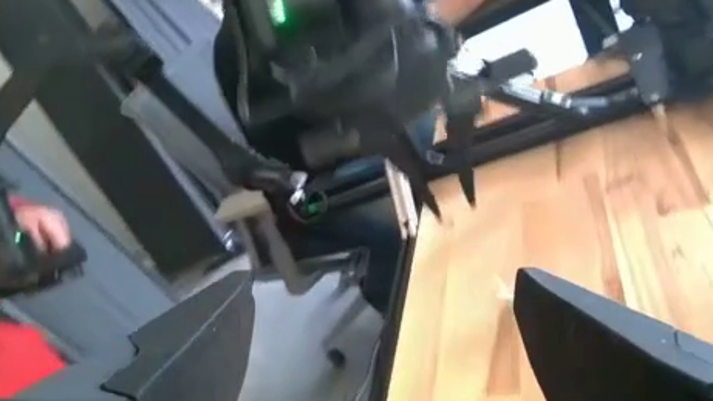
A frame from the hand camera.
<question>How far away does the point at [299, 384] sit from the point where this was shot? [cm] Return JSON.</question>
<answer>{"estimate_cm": 176.8}</answer>
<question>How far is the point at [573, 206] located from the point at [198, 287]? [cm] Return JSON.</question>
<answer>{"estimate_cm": 253.1}</answer>
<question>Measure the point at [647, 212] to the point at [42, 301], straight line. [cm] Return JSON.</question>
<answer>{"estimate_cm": 187.7}</answer>
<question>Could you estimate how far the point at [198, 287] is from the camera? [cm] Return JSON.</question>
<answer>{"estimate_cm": 277.2}</answer>
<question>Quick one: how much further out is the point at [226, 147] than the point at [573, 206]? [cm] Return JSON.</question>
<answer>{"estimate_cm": 22.8}</answer>
